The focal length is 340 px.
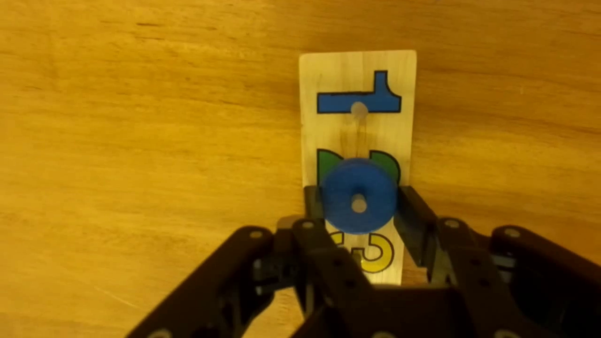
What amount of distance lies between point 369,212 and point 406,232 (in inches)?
0.75

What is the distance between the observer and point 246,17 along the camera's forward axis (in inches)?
6.55

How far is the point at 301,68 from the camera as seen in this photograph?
169 mm

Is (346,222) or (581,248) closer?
(346,222)

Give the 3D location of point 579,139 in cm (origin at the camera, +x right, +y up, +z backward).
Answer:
(14.0, 1.5, -17.3)

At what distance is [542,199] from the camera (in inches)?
7.23

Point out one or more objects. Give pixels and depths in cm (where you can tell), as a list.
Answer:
- blue ring [339,202]
- wooden holder [328,131]: 17.7 cm

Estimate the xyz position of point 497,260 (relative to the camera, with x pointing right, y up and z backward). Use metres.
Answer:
(0.065, -0.030, -0.114)

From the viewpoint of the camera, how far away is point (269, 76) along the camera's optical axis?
6.85 inches

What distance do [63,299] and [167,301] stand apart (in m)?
0.196

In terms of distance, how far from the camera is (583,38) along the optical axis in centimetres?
15.9

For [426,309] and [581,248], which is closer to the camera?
[426,309]

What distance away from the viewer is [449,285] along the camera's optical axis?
0.329 ft

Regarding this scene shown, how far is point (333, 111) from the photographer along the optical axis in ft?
0.570

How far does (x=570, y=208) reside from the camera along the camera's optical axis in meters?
0.184

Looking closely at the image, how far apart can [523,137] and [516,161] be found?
13 millimetres
